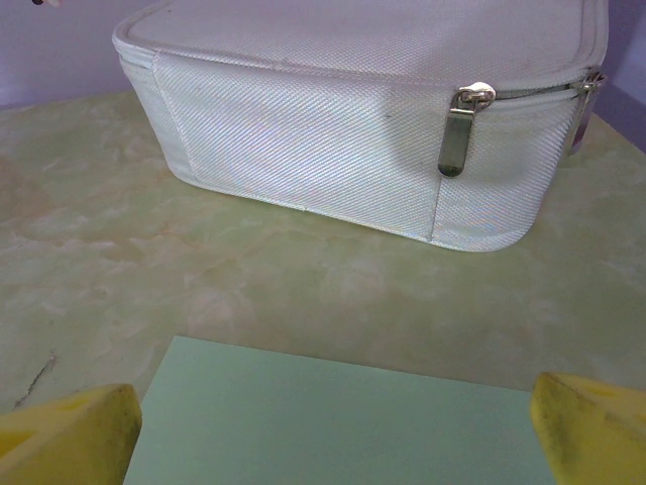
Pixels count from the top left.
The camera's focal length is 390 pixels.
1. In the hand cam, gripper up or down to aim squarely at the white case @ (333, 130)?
Up.
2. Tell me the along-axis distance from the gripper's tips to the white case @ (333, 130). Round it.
Around 13cm.
